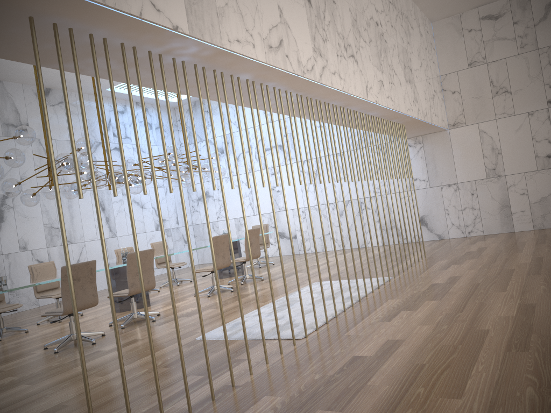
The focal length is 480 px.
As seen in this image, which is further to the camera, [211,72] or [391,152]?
[391,152]

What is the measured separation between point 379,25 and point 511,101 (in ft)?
15.3

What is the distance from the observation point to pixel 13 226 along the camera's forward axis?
1016cm

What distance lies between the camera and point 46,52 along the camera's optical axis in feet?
10.3

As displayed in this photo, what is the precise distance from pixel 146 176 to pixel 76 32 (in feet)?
17.1

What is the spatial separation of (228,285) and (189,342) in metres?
4.03

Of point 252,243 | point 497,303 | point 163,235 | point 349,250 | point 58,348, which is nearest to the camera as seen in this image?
point 163,235

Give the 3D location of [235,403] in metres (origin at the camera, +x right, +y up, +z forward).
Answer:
(-0.27, -1.32, 3.21)

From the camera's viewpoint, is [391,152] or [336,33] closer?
[336,33]

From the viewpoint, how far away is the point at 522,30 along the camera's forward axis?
10.1m

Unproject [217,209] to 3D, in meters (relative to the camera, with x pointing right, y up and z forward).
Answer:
(-1.76, -0.11, 14.50)

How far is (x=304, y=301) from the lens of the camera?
20.4 ft

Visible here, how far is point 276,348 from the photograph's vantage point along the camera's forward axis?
434 centimetres

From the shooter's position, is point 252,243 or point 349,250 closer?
point 252,243

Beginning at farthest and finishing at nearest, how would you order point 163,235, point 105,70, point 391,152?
1. point 391,152
2. point 105,70
3. point 163,235

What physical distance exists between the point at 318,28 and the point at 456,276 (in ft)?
12.2

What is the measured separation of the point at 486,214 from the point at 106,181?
805 centimetres

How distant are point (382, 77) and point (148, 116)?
8847 millimetres

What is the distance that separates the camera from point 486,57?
10.5 metres

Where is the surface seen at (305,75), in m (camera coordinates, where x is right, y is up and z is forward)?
(0.30, 1.30, 4.73)

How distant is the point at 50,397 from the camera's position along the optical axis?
13.0 feet

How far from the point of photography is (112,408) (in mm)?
3462

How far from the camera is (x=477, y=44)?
10.5 meters
